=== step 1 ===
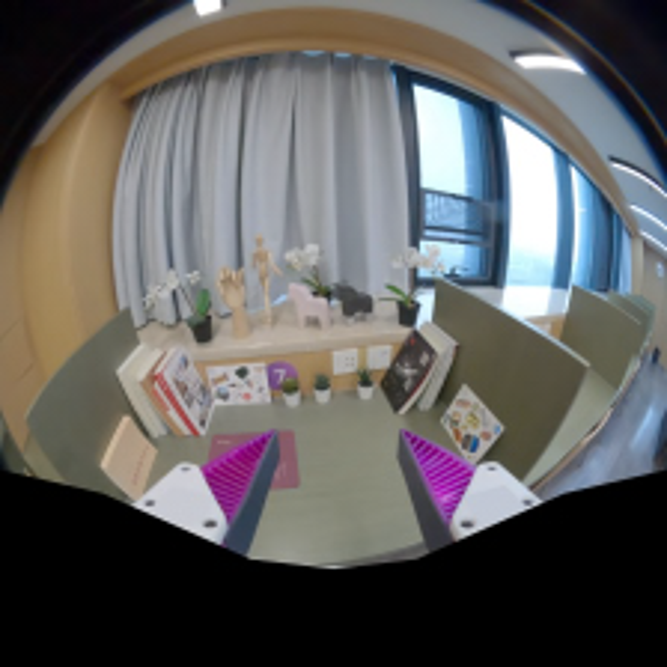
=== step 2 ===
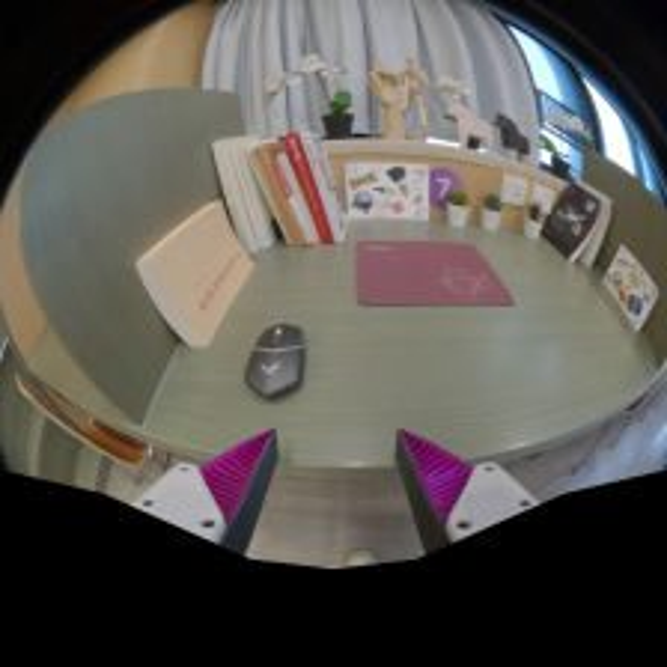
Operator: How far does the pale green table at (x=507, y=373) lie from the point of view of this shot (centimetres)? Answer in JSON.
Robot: {"estimate_cm": 26.1}
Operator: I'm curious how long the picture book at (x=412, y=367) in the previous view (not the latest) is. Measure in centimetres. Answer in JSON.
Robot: {"estimate_cm": 24.9}
